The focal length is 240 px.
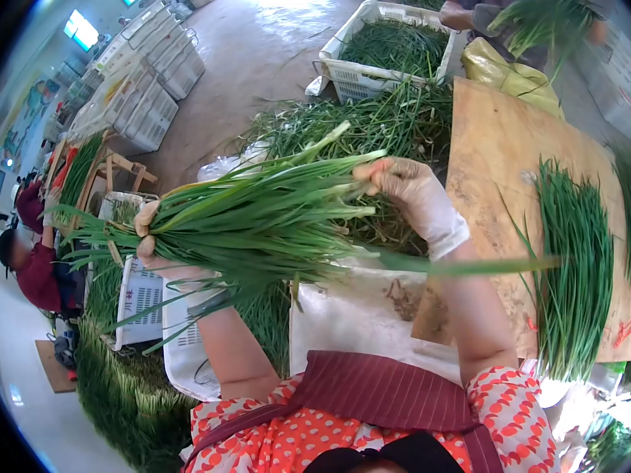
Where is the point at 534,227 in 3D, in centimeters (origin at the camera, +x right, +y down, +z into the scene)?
(39.9, -1.7, 30.8)

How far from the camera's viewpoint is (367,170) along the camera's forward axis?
9.61 inches

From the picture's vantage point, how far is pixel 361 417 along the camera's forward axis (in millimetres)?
189

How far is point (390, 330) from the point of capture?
0.368 meters

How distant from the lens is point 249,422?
0.189 metres

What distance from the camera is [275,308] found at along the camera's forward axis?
71.3 cm

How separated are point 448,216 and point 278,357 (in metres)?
0.702

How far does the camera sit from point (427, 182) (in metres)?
0.235

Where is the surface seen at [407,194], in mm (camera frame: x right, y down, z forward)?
(96, -44, 238)

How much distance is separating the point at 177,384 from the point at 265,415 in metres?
0.616

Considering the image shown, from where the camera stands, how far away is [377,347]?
1.051 feet

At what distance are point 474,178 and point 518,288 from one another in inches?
8.58

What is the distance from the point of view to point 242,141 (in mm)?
1151

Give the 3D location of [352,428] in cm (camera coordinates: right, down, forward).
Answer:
(3.1, 18.4, 17.6)

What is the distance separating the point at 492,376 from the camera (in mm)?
179

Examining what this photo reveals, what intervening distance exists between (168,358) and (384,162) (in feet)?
2.657
